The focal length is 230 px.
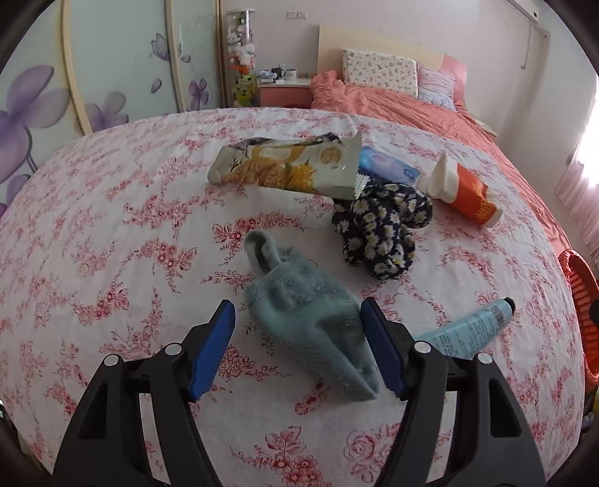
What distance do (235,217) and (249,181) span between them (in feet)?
0.10

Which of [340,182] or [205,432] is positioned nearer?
[205,432]

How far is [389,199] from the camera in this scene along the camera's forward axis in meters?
0.14

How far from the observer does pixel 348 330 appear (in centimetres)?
10.2

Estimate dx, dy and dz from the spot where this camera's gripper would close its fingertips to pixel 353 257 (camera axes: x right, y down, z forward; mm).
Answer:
(38, -26, 24)

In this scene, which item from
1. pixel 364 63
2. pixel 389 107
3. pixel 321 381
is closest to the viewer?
pixel 321 381

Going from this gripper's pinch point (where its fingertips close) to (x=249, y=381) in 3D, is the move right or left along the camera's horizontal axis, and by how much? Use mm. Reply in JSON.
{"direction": "left", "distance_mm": 27}

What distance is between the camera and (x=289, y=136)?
288 mm

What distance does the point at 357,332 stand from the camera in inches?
4.05

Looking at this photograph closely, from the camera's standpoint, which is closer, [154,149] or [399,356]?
[399,356]

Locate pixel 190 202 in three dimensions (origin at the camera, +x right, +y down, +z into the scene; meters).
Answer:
(-0.101, -0.039, 0.199)

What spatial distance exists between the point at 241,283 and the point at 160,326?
6.4 centimetres

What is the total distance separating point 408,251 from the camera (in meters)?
0.14

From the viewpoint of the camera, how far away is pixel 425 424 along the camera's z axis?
0.127ft

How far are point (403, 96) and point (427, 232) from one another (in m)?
1.92

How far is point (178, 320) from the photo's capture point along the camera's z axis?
12.9 cm

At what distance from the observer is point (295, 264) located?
118 mm

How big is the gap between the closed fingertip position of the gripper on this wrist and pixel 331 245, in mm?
61

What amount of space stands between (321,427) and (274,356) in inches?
1.97

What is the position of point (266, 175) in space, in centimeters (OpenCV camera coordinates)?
(-2.4, -5.3, 17.2)

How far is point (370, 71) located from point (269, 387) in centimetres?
210.6

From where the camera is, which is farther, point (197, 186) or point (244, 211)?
point (197, 186)

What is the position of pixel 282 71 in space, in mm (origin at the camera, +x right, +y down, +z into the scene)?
(-141, -1535, 1625)

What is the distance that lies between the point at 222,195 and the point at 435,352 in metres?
0.20

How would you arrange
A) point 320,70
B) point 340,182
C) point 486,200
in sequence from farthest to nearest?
point 320,70 → point 486,200 → point 340,182

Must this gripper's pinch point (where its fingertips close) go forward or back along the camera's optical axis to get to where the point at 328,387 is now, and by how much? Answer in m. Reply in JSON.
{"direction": "back", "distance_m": 0.020}

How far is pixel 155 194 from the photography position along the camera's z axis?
0.21m
